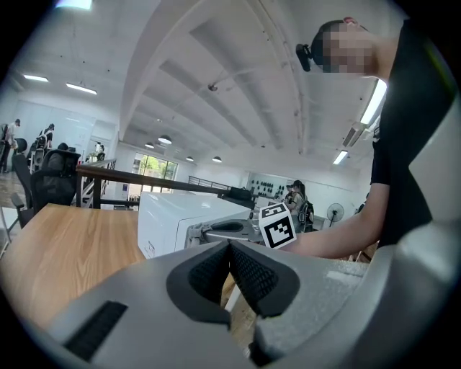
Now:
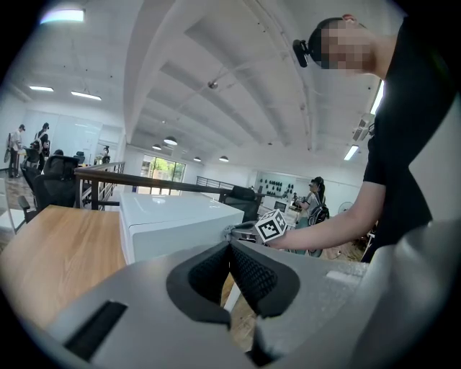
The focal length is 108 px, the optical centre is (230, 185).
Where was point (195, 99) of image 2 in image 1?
[192, 99]
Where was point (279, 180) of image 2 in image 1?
[270, 182]
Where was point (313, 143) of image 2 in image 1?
[304, 147]
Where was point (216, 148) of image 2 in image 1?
[209, 148]
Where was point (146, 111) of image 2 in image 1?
[142, 108]
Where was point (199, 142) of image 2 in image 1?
[192, 142]
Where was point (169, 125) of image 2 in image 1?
[164, 124]
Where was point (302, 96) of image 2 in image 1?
[297, 103]
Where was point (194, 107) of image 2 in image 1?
[190, 107]
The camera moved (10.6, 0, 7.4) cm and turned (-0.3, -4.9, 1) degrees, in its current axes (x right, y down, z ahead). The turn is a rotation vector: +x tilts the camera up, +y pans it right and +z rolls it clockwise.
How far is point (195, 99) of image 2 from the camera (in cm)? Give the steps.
Same point in image 1: (192, 99)
Lens distortion: too large to triangulate
Depth ≈ 300.1 cm
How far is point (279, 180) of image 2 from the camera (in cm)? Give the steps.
Same point in image 1: (270, 182)
Lens distortion: small
With the camera's turn undone = (270, 182) rotated by (0.3, 4.9, -1) degrees = (281, 181)
Parallax in x = 281 − 279 = 2 px, too small to triangulate
Depth ≈ 521.0 cm
